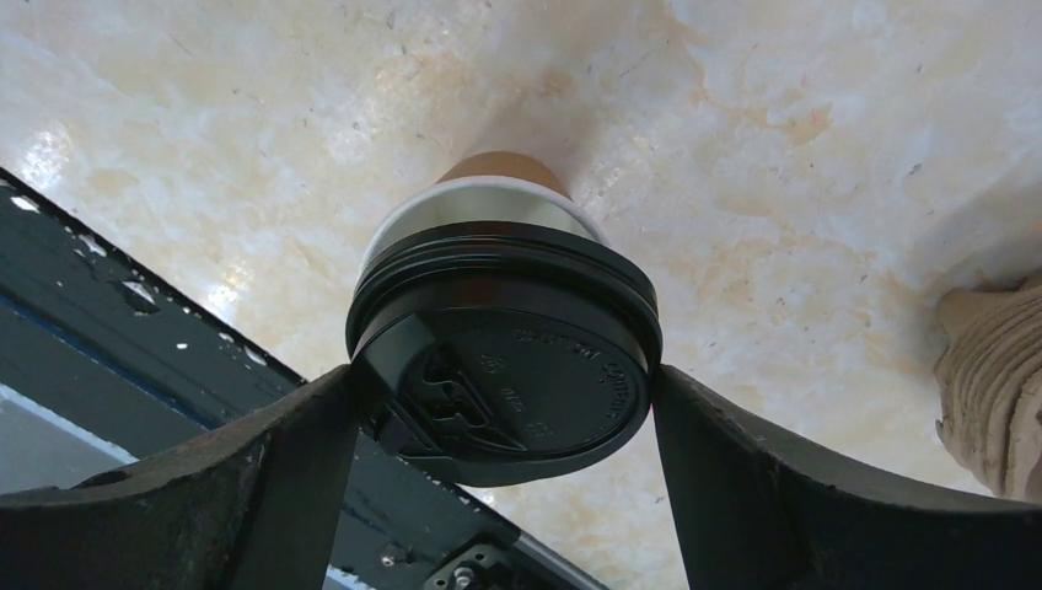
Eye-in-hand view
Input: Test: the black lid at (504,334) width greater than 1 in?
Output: Yep.
